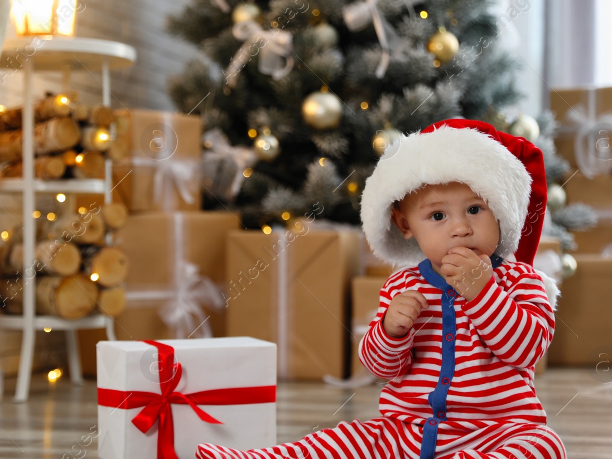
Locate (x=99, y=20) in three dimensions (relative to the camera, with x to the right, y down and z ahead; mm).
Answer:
(-702, -709, 2977)

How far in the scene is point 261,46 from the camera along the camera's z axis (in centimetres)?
265

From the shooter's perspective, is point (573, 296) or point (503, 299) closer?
point (503, 299)

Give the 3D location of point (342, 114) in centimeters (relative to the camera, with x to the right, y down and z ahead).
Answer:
(11, -35, 271)

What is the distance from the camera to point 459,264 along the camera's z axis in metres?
1.20

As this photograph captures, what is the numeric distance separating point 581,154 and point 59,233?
5.85 ft

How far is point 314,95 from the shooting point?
2634mm

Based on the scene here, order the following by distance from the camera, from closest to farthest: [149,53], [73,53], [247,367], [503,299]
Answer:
[503,299] → [247,367] → [73,53] → [149,53]

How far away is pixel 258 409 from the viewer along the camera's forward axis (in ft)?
4.90

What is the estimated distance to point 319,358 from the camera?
2.50 metres

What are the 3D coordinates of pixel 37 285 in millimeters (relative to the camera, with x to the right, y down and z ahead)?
(-734, 152, 2371)

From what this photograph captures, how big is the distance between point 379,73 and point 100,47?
2.73 ft

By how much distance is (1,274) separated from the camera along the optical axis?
2370 millimetres

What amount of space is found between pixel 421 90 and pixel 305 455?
155 cm

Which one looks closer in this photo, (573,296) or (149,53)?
(573,296)

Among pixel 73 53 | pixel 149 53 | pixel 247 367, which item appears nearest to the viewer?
pixel 247 367

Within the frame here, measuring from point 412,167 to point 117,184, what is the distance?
1.50m

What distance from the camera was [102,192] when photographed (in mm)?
2356

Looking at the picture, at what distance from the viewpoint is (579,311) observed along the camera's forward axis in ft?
9.25

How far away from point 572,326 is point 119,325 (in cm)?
142

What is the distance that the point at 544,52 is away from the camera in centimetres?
373

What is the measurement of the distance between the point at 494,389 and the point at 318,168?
1434 millimetres
